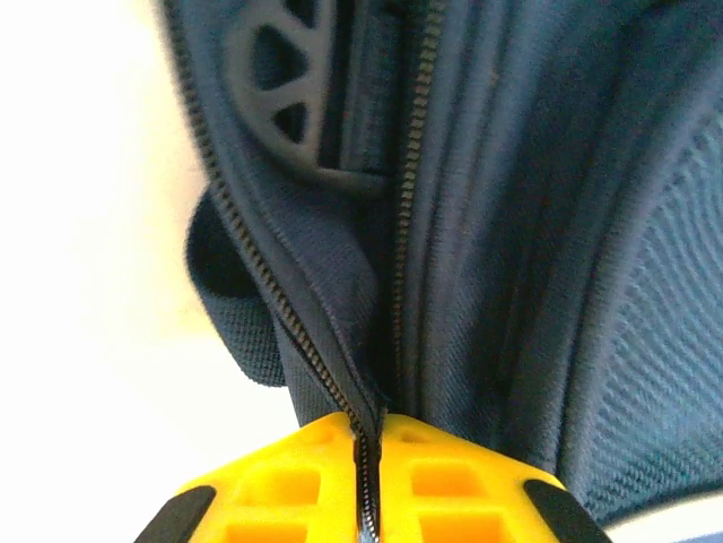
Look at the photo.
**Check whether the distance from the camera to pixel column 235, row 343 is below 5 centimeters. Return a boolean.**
False

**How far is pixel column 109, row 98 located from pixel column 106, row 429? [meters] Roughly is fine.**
About 0.07 meters

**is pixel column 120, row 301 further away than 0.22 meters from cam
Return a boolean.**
False

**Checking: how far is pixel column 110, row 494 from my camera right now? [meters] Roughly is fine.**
About 0.10 meters

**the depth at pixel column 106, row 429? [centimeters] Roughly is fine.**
About 10 centimeters

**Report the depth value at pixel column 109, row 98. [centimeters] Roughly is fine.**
About 8 centimeters

